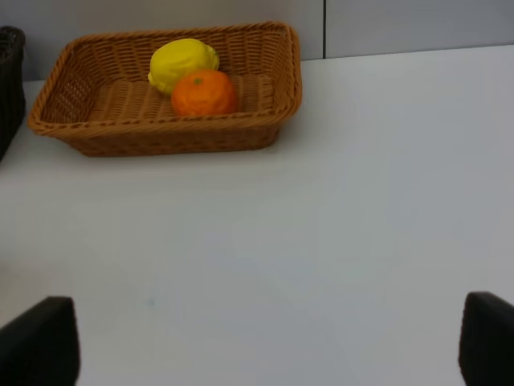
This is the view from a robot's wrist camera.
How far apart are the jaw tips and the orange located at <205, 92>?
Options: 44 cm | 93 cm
44 cm
